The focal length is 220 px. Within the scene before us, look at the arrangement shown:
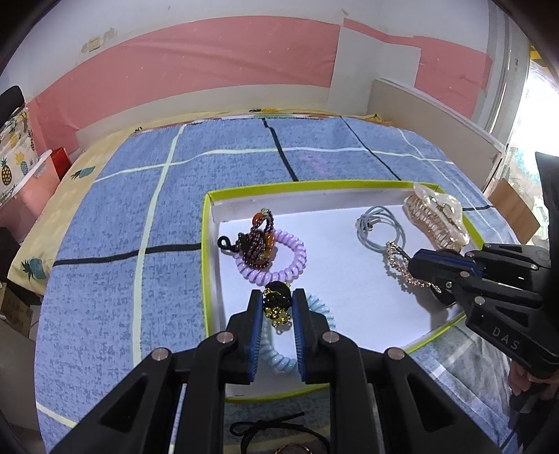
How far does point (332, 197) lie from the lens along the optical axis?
19.8cm

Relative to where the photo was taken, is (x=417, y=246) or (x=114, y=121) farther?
(x=114, y=121)

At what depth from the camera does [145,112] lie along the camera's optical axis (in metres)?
0.95

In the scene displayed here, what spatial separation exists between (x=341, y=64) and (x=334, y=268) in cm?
139.7

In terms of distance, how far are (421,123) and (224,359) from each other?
1245 mm

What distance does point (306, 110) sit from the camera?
1.16m

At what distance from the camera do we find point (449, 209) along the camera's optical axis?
179 mm

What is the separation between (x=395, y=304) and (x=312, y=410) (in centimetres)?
9.9

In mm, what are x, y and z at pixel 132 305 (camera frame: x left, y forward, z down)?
(108, 130, 49)

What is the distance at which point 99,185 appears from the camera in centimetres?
22.5

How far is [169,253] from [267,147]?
0.20 metres

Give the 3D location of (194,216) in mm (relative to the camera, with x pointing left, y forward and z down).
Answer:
(77, 192, -22)

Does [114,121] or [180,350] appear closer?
[180,350]

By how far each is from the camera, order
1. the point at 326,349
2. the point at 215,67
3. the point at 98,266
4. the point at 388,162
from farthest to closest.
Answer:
the point at 215,67 → the point at 388,162 → the point at 98,266 → the point at 326,349

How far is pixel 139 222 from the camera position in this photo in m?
0.18

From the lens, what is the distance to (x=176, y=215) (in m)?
0.19

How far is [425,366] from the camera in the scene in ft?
0.35
